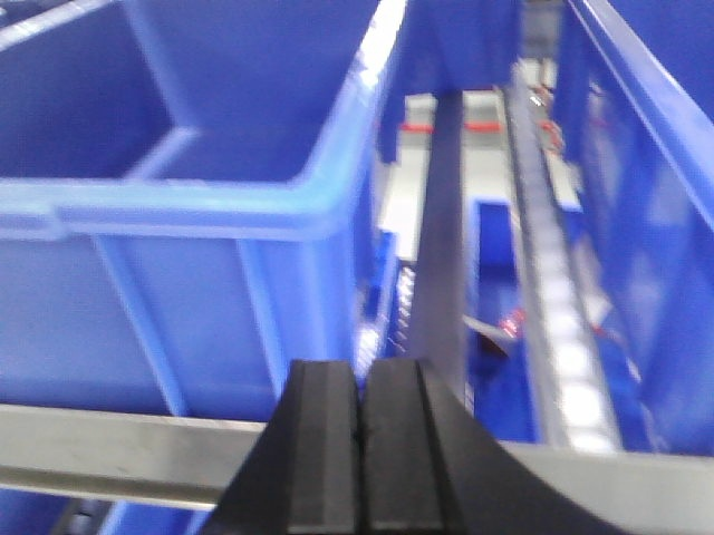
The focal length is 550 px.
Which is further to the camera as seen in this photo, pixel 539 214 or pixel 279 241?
pixel 539 214

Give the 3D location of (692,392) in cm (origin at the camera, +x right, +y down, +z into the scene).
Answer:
(16.8, 7.2, 27.6)

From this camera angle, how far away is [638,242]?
13.61 inches

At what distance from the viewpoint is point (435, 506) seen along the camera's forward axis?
0.074 m

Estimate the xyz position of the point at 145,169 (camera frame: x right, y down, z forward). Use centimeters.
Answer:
(-23.9, -9.1, 63.5)

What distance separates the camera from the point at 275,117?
0.700 meters

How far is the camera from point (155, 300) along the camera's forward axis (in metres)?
0.284

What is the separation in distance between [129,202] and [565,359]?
29.4 centimetres

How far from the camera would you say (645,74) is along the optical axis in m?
0.304

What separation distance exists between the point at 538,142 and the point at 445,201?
20.3cm

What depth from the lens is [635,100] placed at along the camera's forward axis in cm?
30.0

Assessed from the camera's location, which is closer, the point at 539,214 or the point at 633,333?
the point at 633,333

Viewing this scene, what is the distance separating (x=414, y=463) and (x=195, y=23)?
66.3 cm

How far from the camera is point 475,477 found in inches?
2.91

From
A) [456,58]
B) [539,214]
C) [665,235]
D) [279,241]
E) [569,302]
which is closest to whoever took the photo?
[279,241]

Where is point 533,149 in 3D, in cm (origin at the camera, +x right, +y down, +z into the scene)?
(20.3, -11.3, 62.7)

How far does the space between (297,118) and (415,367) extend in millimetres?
621

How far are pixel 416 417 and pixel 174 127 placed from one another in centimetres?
70.1

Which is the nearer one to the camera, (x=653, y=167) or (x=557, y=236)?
(x=653, y=167)

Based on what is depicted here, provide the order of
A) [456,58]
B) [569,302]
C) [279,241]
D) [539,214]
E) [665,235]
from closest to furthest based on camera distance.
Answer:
[279,241] < [665,235] < [569,302] < [539,214] < [456,58]

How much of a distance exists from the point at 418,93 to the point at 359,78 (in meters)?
0.396

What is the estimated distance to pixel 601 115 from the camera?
438 millimetres

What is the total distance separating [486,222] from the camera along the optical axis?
1.305 meters
